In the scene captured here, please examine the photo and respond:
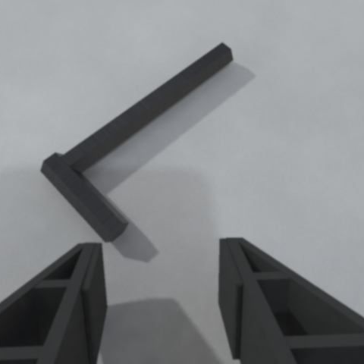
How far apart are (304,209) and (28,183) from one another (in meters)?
0.08

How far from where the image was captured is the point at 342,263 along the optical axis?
10.3 centimetres

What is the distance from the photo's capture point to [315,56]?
0.14 m

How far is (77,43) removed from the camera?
0.13 meters

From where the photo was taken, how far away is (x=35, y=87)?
12.0cm

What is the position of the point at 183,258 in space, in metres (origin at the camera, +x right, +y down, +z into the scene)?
(0.000, 0.020, 0.100)

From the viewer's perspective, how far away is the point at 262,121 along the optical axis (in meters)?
0.12

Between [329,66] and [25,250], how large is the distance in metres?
0.12

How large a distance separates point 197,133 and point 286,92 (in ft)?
0.12

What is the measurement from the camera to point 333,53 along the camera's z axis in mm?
139

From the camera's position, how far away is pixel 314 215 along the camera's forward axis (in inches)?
4.28

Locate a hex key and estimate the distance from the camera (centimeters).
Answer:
(114, 136), 10.7 centimeters

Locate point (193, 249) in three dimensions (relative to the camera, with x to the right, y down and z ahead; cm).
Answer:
(0.3, 1.8, 10.1)

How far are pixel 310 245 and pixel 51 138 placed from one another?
0.263ft

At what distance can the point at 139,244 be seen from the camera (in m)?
0.10
